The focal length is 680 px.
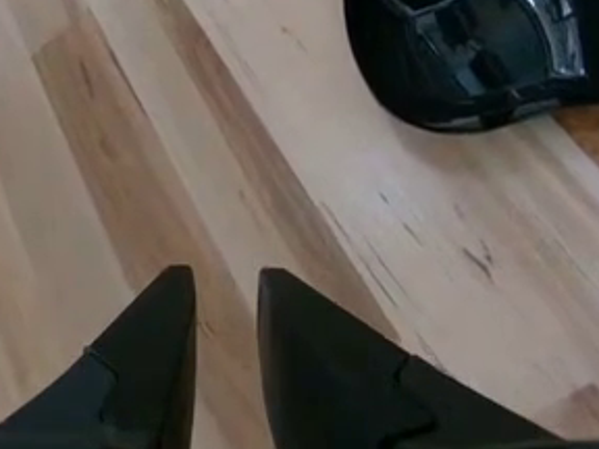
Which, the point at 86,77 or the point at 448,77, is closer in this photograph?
the point at 448,77

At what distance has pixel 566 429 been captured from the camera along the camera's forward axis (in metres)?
0.235

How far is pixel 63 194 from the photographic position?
1.051 feet

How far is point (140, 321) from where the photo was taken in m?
0.082

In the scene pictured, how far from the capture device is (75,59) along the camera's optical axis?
0.342 metres

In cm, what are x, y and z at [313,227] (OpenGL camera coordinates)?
(0.4, -0.1, -27.8)

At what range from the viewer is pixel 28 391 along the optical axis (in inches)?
11.67

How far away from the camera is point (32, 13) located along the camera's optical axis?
36.2cm

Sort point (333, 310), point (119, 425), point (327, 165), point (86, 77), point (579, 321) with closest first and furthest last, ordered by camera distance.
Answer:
1. point (119, 425)
2. point (333, 310)
3. point (579, 321)
4. point (327, 165)
5. point (86, 77)

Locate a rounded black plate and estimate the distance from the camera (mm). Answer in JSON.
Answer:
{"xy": [483, 19], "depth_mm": 258}

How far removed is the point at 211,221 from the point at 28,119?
0.423ft

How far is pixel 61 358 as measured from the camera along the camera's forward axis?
11.64 inches

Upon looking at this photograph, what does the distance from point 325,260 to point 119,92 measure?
13.9cm

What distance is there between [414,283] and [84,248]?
15.0 cm

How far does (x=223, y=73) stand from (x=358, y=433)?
26.2cm

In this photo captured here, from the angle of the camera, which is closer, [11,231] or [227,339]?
[227,339]

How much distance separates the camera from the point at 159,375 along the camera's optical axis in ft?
0.226

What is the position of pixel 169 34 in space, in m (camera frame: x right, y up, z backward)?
(-0.065, 0.095, -0.327)
